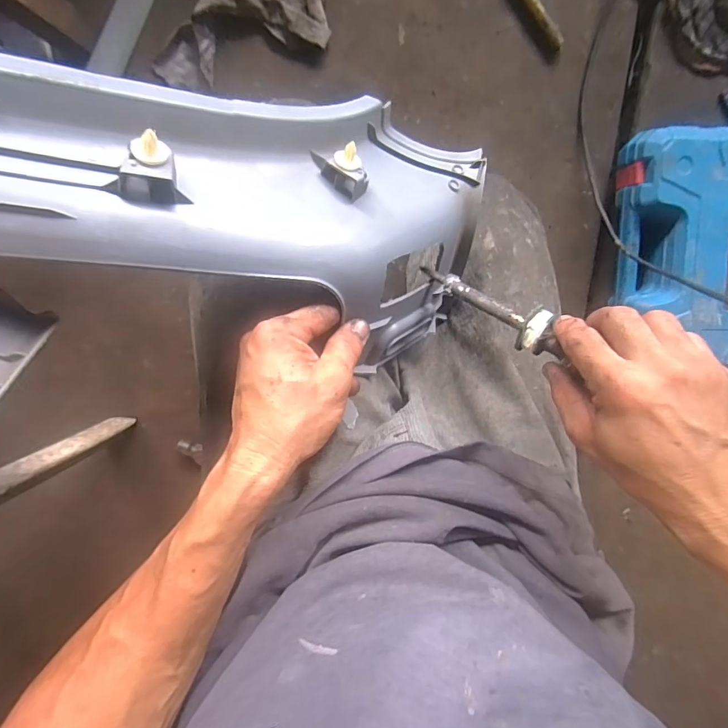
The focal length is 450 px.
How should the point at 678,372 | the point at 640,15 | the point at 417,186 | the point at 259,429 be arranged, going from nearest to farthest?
the point at 678,372 → the point at 259,429 → the point at 417,186 → the point at 640,15

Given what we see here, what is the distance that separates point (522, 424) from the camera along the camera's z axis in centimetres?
37.8

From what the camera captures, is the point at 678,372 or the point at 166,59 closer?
the point at 678,372

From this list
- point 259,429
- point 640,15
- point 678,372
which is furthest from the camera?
point 640,15

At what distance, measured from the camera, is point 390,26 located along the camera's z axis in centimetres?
51.6

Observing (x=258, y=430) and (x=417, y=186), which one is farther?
(x=417, y=186)

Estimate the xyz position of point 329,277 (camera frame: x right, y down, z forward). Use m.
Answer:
(-0.022, -0.058, 0.294)

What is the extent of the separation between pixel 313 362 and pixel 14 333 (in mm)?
167

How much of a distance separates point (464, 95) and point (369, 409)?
41.8 centimetres

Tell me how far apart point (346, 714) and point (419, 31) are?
0.641 m

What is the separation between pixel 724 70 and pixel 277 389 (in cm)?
66.2

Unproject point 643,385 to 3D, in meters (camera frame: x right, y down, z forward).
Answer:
(0.146, 0.010, 0.228)

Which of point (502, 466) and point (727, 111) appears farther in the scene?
point (727, 111)

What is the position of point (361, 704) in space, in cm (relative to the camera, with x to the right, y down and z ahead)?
(0.0, 15.0, 21.7)

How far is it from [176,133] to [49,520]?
0.622 metres

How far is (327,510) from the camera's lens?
0.325 metres

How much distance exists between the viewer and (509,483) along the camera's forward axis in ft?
1.186

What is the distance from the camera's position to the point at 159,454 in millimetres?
662

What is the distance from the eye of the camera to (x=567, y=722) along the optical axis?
0.238 meters

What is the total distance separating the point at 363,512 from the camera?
0.325 meters

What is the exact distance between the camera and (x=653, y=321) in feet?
0.856

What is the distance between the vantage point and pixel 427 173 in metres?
0.346
